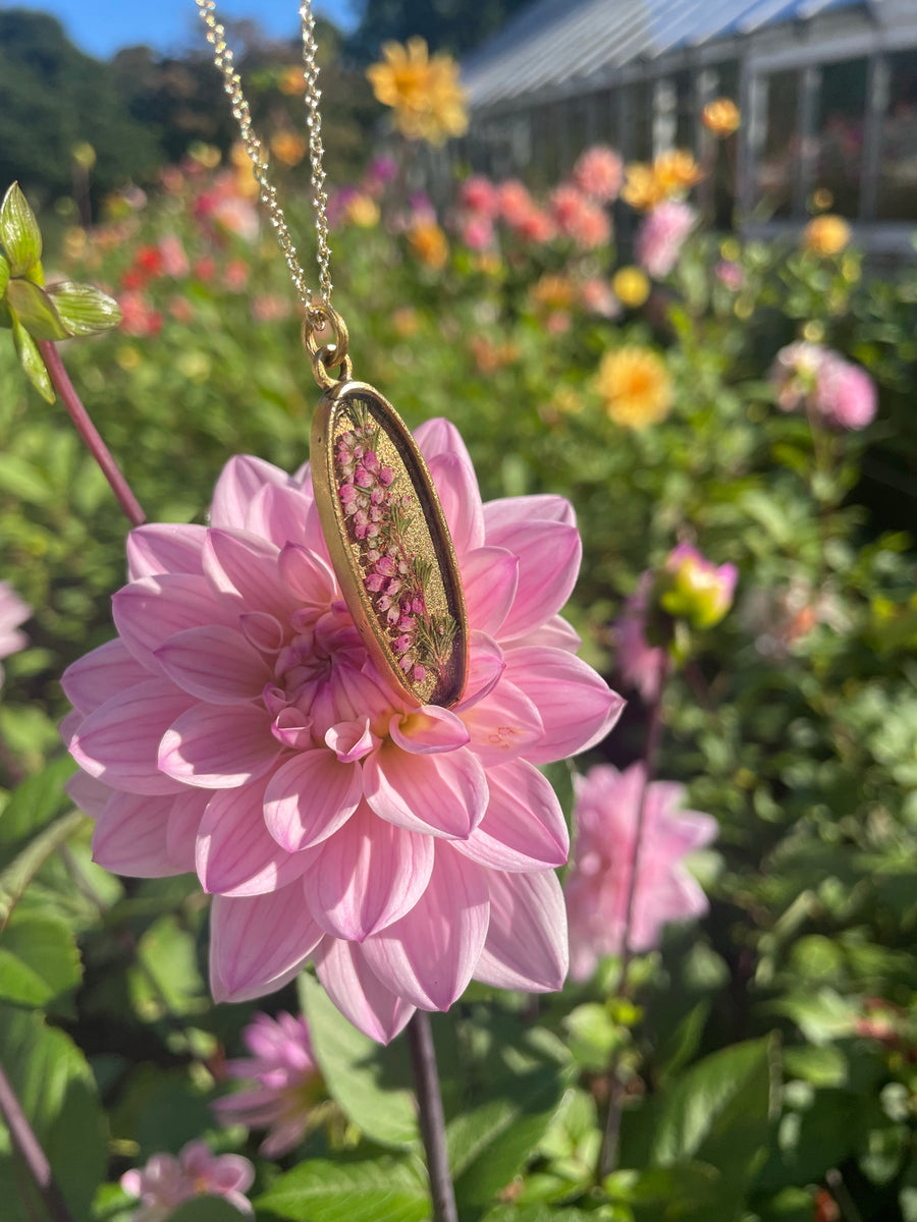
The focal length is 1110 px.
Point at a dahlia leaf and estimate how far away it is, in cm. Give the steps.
Position in the image: (360, 1071)
Opposite edges: (301, 977), (409, 1145)
Apparent size = sqrt((409 - 301)^2 + (1145 - 977)^2) = 200 px
Actual size ≈ 4.4 cm
Distance = focal length * actual size / apparent size = 1110 * 4.4 / 200 = 24.4 cm
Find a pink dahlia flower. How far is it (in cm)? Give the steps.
Position in the image: (342, 747)
Opposite edges: (157, 528), (543, 988)
Apparent size = sqrt((543 - 157)^2 + (988 - 528)^2) = 600 px
Actual size ≈ 9.6 cm
Distance = focal length * actual size / apparent size = 1110 * 9.6 / 600 = 17.8 cm
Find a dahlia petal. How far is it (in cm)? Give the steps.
Position in the image: (435, 936)
Opposite edges: (405, 998), (472, 862)
Apparent size = sqrt((472 - 405)^2 + (998 - 862)^2) = 152 px
Actual size ≈ 2.4 cm
Distance = focal length * actual size / apparent size = 1110 * 2.4 / 152 = 17.5 cm
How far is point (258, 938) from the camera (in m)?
0.171
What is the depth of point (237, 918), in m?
0.172
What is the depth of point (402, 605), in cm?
16.8
